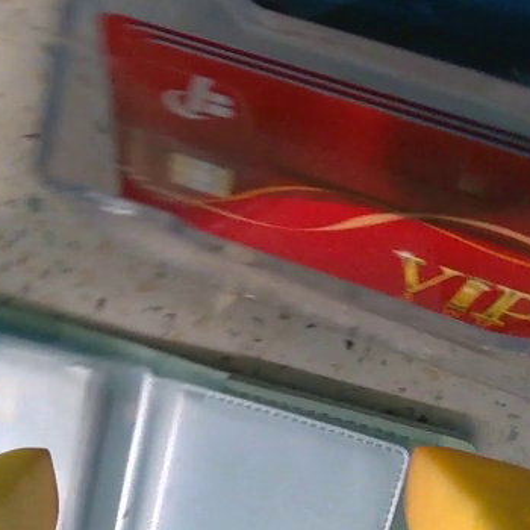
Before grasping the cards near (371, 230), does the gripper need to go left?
No.

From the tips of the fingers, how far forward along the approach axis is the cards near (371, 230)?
0.024 m.

